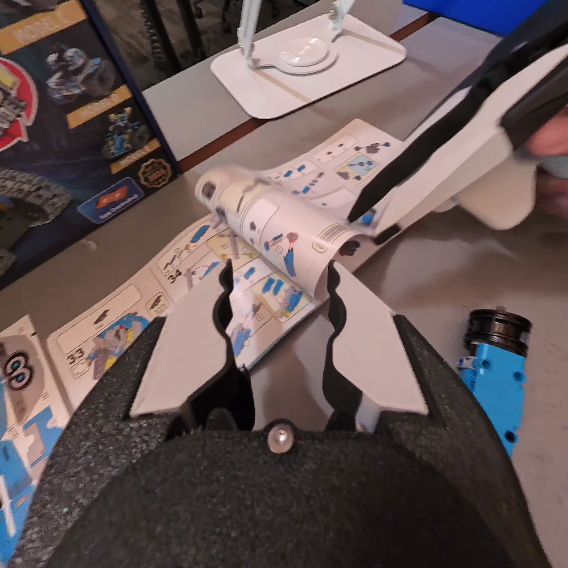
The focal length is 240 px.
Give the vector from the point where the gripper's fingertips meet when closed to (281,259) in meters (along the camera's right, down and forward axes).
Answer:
(-0.001, -0.002, 0.005)

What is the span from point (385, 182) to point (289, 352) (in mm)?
138

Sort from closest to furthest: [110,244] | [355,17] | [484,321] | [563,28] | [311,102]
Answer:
[563,28] < [484,321] < [110,244] < [311,102] < [355,17]

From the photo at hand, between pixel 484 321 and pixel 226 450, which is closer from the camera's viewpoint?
pixel 226 450

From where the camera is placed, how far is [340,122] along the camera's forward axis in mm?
269

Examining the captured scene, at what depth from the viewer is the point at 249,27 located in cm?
26.0

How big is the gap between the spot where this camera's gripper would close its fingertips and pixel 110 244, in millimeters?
182

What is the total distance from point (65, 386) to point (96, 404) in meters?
0.17

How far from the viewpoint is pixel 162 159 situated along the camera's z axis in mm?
228

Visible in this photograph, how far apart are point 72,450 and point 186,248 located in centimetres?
16.4

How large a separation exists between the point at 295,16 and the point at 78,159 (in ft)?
1.36

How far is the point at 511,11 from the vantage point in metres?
0.29

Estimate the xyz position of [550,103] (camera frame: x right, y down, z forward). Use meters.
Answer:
(0.102, -0.069, 0.091)

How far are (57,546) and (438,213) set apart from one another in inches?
10.49

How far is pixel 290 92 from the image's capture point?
292mm

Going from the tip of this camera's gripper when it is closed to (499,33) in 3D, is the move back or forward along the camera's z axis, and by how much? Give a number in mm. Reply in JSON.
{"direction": "forward", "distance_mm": 154}

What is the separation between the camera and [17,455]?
0.530ft

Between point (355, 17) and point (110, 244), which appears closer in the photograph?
point (110, 244)

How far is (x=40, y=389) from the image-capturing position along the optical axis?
0.18 metres

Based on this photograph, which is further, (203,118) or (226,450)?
(203,118)

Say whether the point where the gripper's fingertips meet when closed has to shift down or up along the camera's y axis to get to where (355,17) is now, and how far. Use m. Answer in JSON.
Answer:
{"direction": "up", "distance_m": 0.386}

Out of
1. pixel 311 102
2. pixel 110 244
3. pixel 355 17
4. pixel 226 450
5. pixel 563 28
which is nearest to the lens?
pixel 226 450

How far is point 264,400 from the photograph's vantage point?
16.3 centimetres

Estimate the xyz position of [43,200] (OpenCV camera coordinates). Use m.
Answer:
(-0.188, -0.065, 0.186)

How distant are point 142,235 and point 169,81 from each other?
0.839 feet

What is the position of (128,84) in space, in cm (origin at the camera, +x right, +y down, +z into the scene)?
(-11.2, -14.4, 17.1)

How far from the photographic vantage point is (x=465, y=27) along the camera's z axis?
0.32 meters
